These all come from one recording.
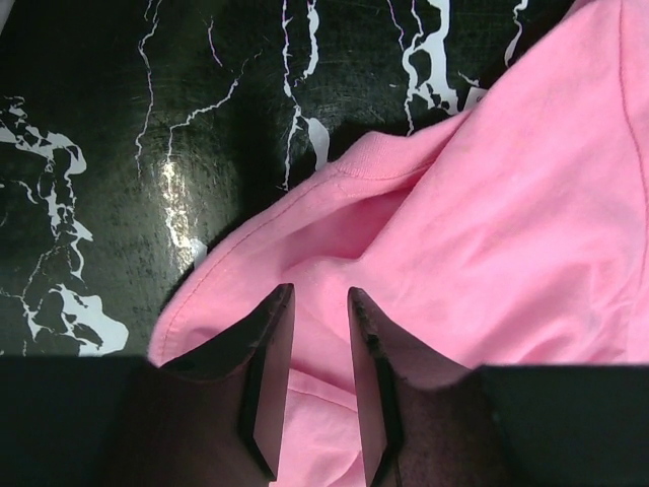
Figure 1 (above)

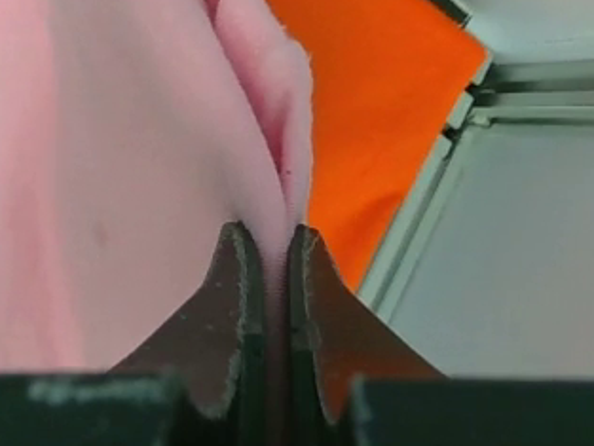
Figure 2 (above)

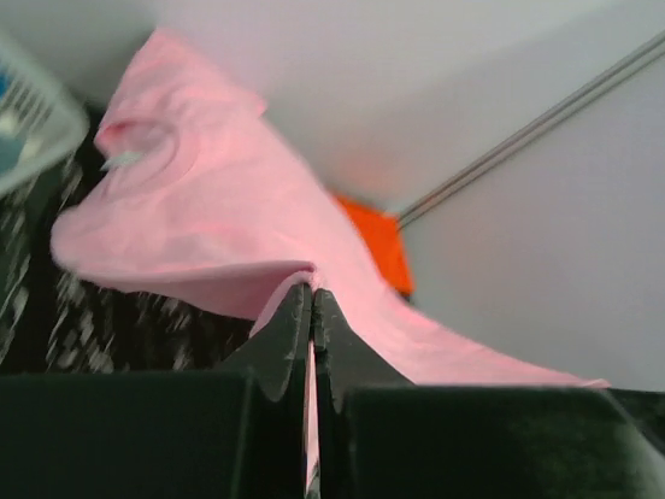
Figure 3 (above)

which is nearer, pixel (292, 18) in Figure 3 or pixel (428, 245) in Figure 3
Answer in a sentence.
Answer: The closer one is pixel (292, 18) in Figure 3.
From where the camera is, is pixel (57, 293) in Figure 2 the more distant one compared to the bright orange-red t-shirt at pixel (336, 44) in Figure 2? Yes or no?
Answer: No.
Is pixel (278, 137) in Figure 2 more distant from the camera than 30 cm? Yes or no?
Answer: No.
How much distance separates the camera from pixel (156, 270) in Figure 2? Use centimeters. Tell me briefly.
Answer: 17.9 cm from the camera.
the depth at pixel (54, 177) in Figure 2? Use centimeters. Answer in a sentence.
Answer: Its depth is about 21.2 cm.
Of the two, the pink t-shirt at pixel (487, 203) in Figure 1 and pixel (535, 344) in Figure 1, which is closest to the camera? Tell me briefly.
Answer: The pink t-shirt at pixel (487, 203) in Figure 1, it seems.
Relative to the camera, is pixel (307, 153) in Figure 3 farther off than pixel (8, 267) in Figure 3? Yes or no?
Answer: Yes.
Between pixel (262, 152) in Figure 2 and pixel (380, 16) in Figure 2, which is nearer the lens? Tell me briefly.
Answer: Looks like pixel (262, 152) in Figure 2.
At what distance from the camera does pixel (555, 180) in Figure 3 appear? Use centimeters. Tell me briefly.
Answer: 94.0 cm.
